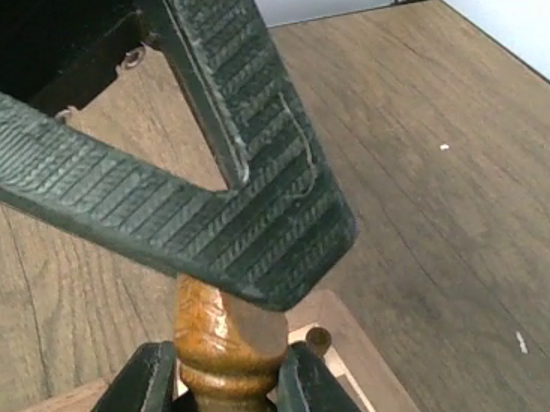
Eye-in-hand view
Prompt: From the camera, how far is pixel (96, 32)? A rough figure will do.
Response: 11 cm

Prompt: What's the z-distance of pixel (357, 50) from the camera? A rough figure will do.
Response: 60 cm

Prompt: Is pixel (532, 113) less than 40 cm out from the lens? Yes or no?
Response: no

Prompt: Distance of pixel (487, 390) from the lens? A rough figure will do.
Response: 37 cm

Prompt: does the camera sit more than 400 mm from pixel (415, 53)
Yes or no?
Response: yes

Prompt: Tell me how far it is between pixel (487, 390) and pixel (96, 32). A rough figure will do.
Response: 34 cm

